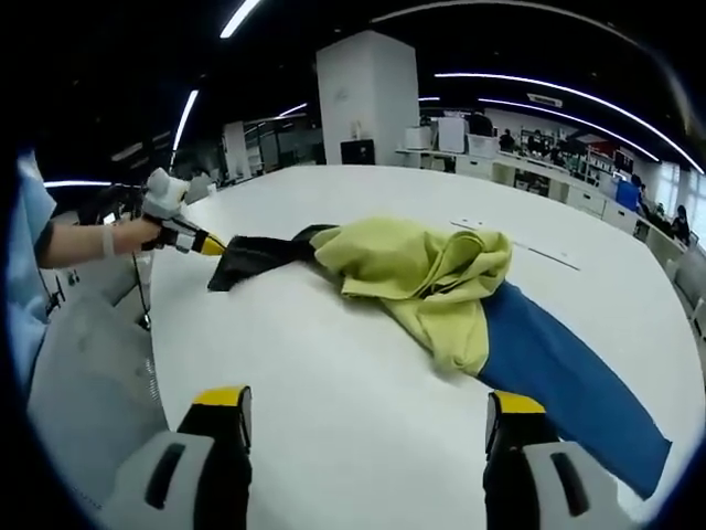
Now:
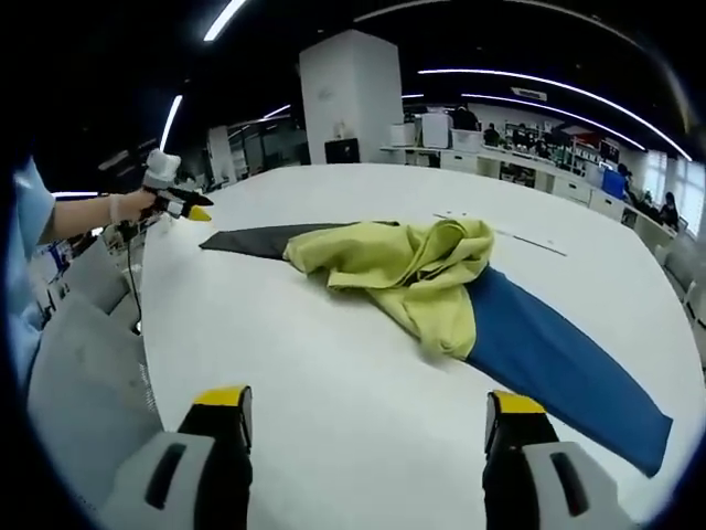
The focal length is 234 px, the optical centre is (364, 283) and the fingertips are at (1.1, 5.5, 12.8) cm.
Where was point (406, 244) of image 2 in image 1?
[423, 254]
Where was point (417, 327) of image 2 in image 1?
[430, 340]
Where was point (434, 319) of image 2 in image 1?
[448, 333]
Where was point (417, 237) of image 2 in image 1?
[435, 247]
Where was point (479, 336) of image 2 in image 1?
[492, 352]
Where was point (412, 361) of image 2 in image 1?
[423, 374]
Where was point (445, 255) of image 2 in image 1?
[461, 269]
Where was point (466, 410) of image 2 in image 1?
[474, 425]
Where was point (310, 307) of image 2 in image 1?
[323, 313]
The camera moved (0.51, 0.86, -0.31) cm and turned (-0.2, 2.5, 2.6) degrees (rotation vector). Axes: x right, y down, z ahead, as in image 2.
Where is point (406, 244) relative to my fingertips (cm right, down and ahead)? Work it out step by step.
In image 1: (423, 254)
Lens distortion: small
Without the rotation = (423, 254) rotated by (0.2, -2.5, -2.6) degrees = (411, 251)
Parallax in y = 251 - 244 = 7 px, too small to triangulate
Depth by eye: about 25.6 cm
Right of the camera = (x - centre x) * depth / focal length = (406 - 364) * 25.6 / 234 = 4.6 cm
Down from the camera = (y - centre y) * depth / focal length = (244 - 283) * 25.6 / 234 = -4.3 cm
Offset = (right, down, depth) - fingertips = (4.6, -4.3, 25.6) - (1.1, 5.5, 12.8) = (3.5, -9.8, 12.8) cm
Between the fingers? no
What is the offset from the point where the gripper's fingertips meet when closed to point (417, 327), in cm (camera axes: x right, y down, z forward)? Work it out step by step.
In image 1: (430, 340)
Lens distortion: small
Without the rotation = (430, 340) rotated by (0.2, -2.5, -2.6) degrees = (422, 336)
Parallax in y = 336 - 327 = 9 px, too small to triangulate
Depth by eye: about 20.8 cm
Right of the camera: about 4.9 cm
Down from the camera: about 4.1 cm
Offset = (right, down, depth) - fingertips = (4.9, 4.1, 20.8) - (1.1, 5.5, 12.8) = (3.8, -1.4, 8.0) cm
Between the fingers? no
